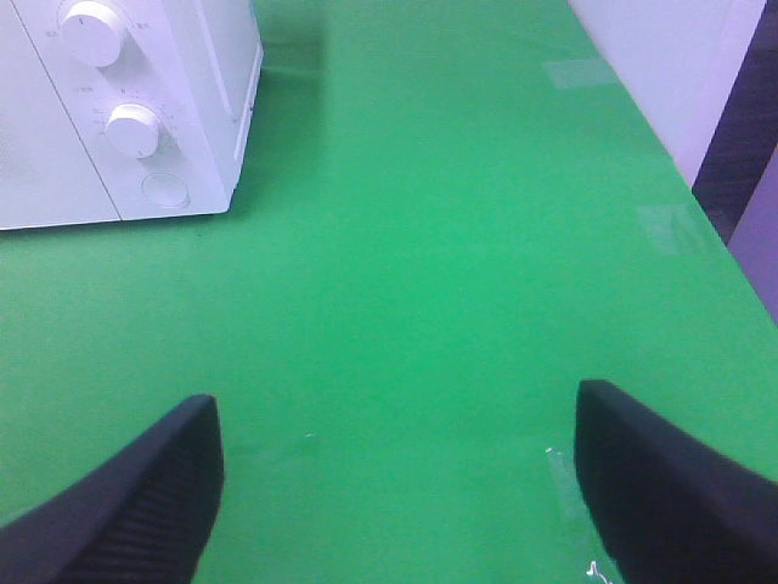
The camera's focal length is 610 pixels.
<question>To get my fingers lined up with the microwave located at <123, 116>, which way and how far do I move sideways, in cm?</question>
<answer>left: 18.5</answer>
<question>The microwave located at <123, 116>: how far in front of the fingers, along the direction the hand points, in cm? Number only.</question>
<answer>35.1</answer>
